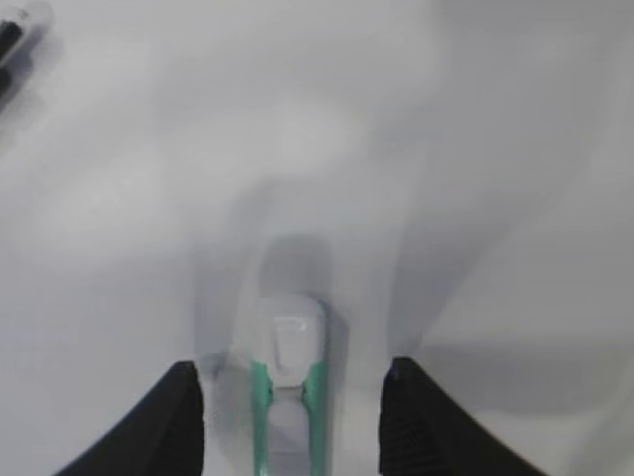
Q1. How far from the tips of my gripper is the green knife near 292,418? Use centimetres. No need to be exact. Write numbers in words.
A1. one centimetre

